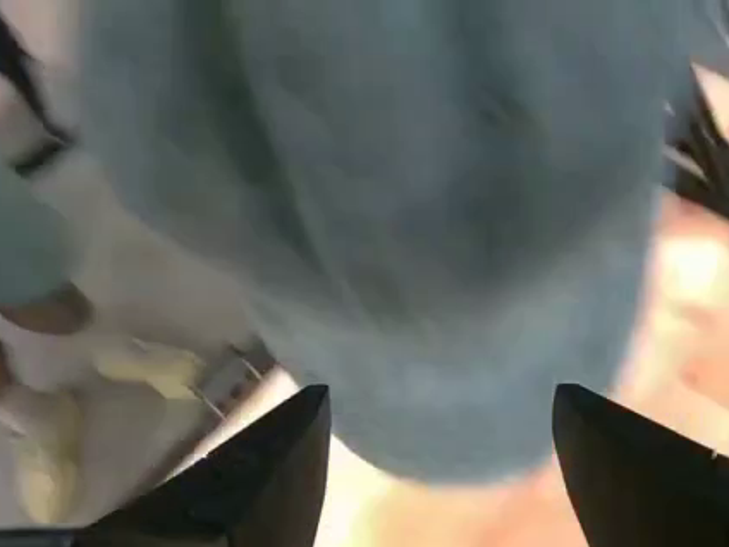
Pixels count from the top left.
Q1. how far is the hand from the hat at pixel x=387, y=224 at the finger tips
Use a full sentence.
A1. The Euclidean distance from the gripper fingertips to the hat at pixel x=387, y=224 is 3.7cm.

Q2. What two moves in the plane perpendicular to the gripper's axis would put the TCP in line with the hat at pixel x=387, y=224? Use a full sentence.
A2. The alignment correction needed for the hat at pixel x=387, y=224 in the tool frame is 1.2cm left and 3.4cm up.

